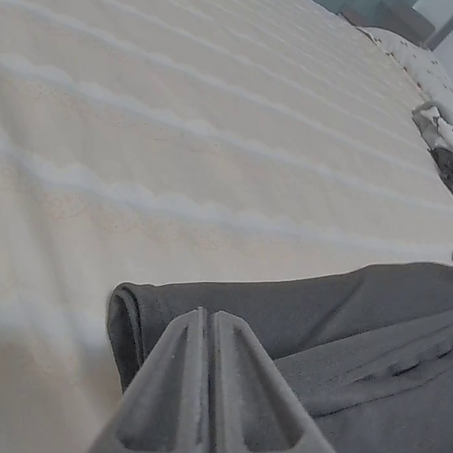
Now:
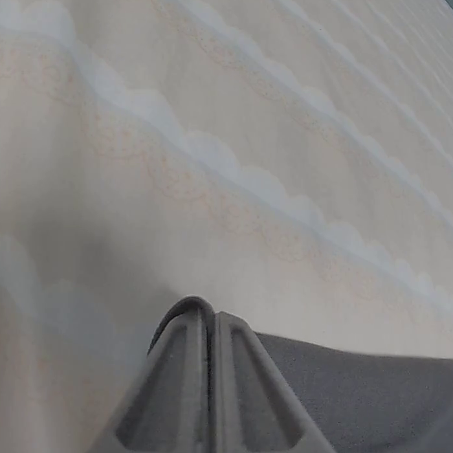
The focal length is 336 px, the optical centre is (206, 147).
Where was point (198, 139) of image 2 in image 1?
[119, 187]
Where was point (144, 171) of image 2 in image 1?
[90, 220]
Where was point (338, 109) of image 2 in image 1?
[219, 128]
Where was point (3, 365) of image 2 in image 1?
[45, 375]
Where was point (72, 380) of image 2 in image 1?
[93, 370]
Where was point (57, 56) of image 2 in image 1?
[3, 160]
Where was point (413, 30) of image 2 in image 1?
[273, 35]
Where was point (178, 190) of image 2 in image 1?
[117, 225]
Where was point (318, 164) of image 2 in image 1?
[214, 175]
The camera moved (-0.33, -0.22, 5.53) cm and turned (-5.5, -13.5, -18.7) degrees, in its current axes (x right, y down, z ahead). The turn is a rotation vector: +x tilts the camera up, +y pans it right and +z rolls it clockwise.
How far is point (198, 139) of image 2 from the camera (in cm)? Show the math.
In image 1: (119, 187)
Lens distortion: small
With the camera's turn undone = (119, 187) rotated by (5.5, 13.5, 18.7) degrees = (196, 138)
Shift in x = 196 - 198 = -2 px, too small to triangulate
Estimated depth ≈ 13.9 cm
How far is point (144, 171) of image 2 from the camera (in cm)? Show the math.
In image 1: (90, 220)
Lens distortion: too large to triangulate
Estimated depth ≈ 12.0 cm
